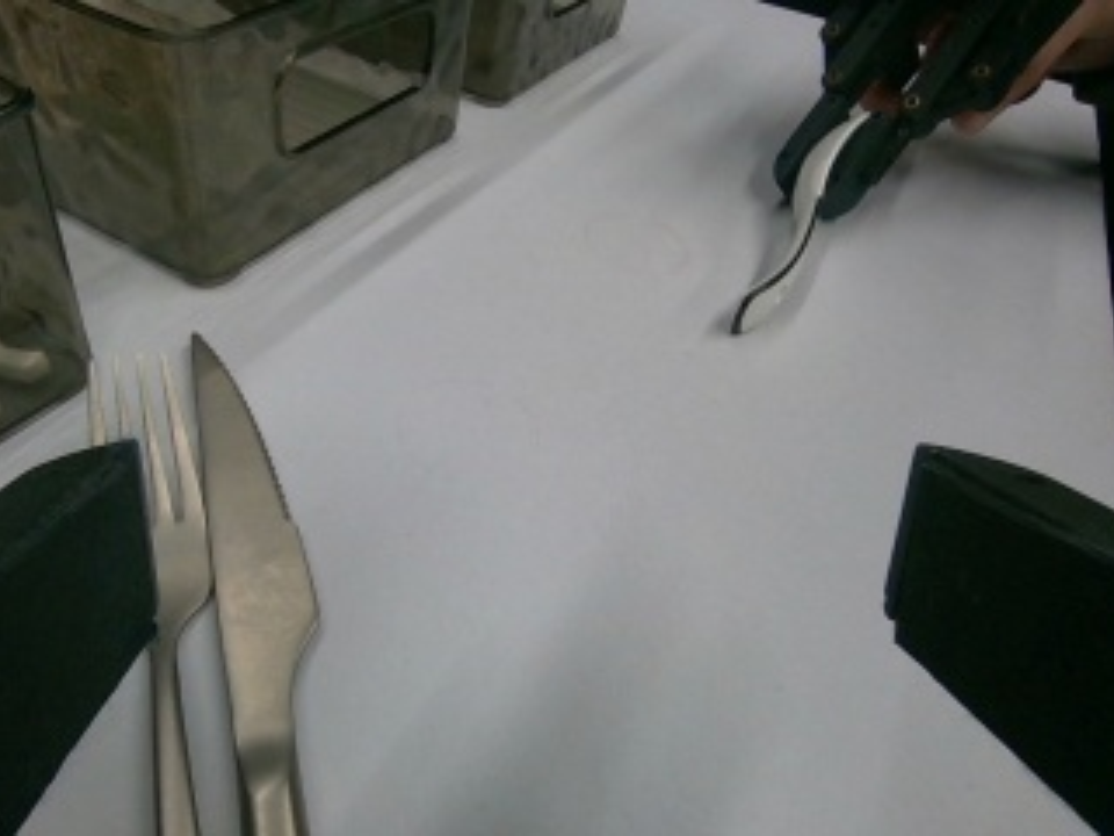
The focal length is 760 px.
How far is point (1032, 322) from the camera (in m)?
0.279
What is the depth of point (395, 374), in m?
0.221
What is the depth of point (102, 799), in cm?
13.6
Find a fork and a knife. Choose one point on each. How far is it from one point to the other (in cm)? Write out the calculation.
Fork: at (179, 524), depth ≈ 17.8 cm
Knife: at (266, 586), depth ≈ 16.8 cm
Offset across the image ≈ 2.6 cm
Depth offset = 17.8 − 16.8 = 1.0 cm
Straight-line distance = √(offset across the image² + depth offset²) = √(2.6² + 1.0²) = 2.8 cm
